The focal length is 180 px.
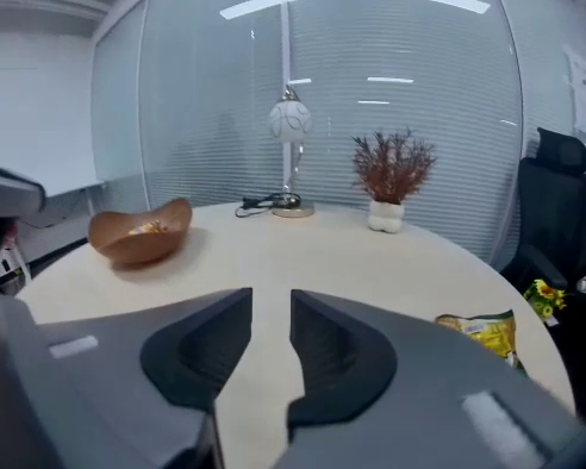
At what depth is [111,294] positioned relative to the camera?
0.678 ft

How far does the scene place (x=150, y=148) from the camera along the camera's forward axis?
0.88 metres

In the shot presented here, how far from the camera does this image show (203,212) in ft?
1.92

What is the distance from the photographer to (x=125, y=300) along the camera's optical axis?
207 mm

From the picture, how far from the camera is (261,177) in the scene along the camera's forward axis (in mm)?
795

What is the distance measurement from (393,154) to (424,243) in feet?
0.77

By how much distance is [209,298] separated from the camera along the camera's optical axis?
0.279 ft

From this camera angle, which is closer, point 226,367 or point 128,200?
point 226,367

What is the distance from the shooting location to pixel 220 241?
0.41 m

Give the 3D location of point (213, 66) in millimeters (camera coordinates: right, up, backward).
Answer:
(-378, 830, -600)

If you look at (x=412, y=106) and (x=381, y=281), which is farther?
(x=412, y=106)

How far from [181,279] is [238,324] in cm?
24.5

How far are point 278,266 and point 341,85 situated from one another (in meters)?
0.70

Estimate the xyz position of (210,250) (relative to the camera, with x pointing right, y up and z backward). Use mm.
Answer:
(-177, -39, -366)

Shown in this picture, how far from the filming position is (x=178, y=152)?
0.84m

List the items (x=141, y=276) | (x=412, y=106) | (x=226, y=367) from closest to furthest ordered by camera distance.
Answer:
(x=226, y=367) < (x=141, y=276) < (x=412, y=106)

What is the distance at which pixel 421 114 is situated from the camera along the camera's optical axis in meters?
0.53

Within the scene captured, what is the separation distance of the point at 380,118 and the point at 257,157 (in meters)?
0.54

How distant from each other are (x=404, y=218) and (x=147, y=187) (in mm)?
1581

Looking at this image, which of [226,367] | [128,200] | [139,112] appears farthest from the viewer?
[128,200]

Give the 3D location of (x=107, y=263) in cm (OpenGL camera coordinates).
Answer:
(-38.4, -8.0, -26.9)

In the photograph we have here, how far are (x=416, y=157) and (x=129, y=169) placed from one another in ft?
5.69

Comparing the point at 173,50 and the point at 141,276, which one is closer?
the point at 141,276
